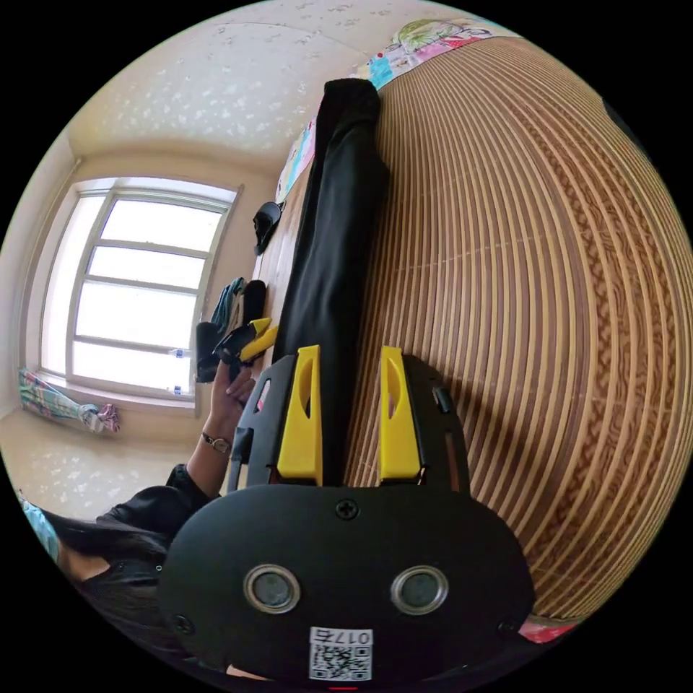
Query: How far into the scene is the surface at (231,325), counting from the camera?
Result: 0.652 m
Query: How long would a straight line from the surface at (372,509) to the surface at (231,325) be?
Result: 0.752 m
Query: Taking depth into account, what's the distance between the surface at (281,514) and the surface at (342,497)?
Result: 0.017 m
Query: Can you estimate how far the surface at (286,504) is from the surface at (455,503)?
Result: 0.047 m
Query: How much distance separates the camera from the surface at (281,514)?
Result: 0.041 m
